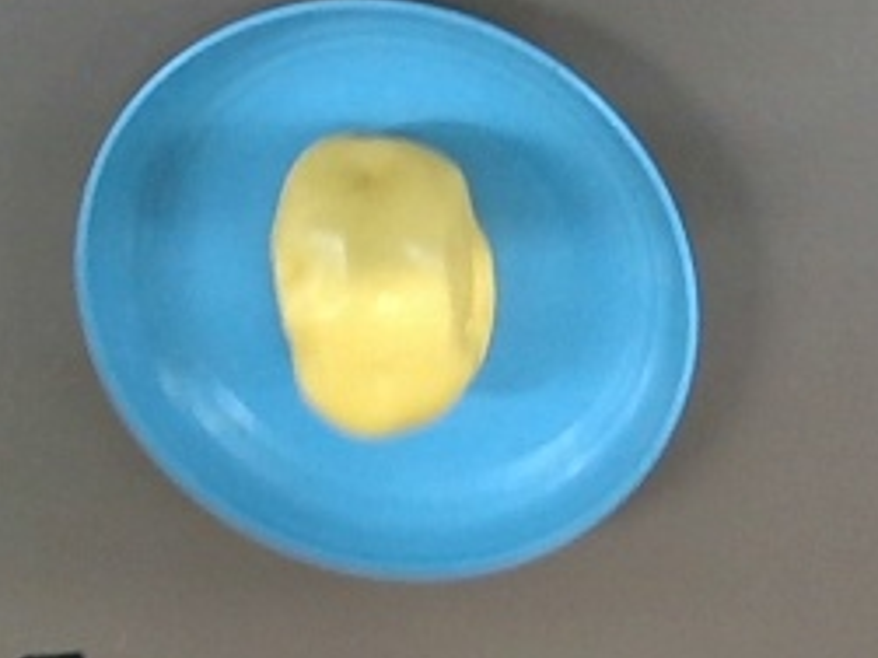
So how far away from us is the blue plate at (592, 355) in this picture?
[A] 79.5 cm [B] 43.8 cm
B
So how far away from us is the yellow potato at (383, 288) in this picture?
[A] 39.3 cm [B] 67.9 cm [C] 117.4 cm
A
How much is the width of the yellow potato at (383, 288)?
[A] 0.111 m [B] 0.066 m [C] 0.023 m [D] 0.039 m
B
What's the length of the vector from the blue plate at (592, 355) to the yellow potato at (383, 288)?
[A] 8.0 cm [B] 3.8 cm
A
